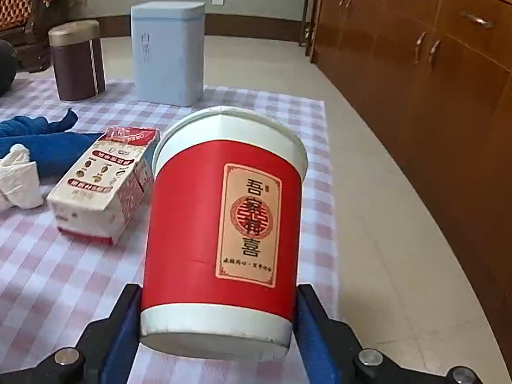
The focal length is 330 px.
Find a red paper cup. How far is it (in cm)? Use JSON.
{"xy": [220, 268], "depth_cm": 9.1}
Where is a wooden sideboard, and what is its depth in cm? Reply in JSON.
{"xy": [428, 64], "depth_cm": 87.6}
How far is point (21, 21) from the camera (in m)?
1.58
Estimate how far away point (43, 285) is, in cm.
19.7
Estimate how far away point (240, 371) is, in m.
0.16
